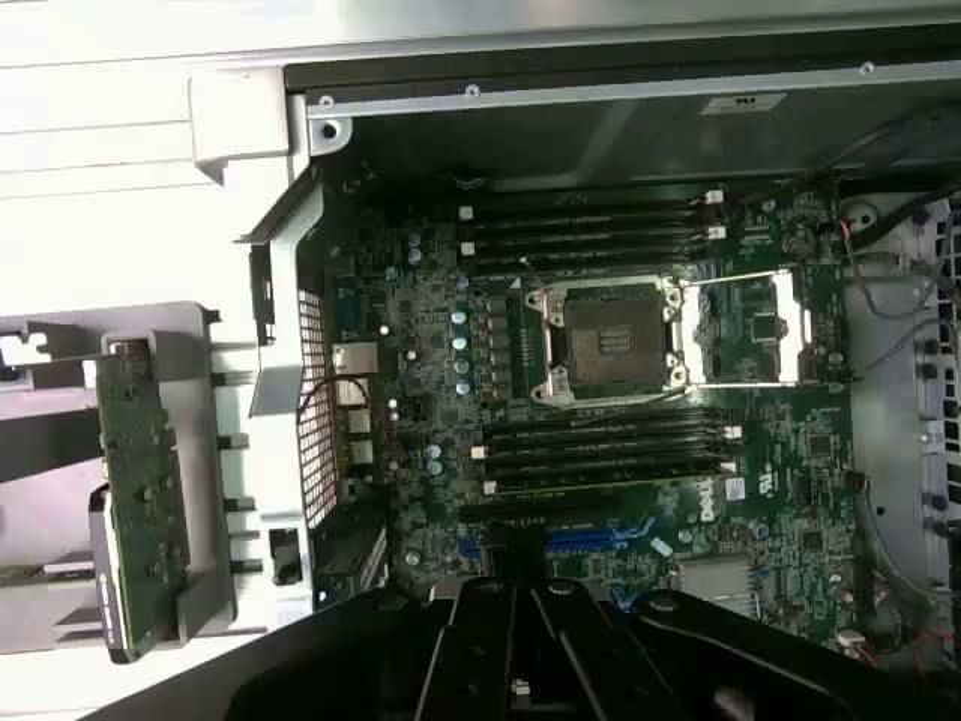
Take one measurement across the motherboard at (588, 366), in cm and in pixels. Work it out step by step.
Actual size ≈ 23.3 cm
Edge pixels: (581, 191), (598, 579)
Size in the image = √((598 − 581)² + (579 − 191)²) = 388 px
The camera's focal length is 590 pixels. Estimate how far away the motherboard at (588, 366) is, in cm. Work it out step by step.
Depth = focal length × actual size / size in the image = 590 × 23.3 / 388 = 35.4 cm
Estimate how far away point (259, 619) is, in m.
0.37
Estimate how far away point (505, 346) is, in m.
0.35
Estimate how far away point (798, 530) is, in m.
0.36
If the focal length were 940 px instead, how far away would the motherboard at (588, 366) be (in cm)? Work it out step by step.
Depth = focal length × actual size / size in the image = 940 × 23.3 / 388 = 56.4 cm
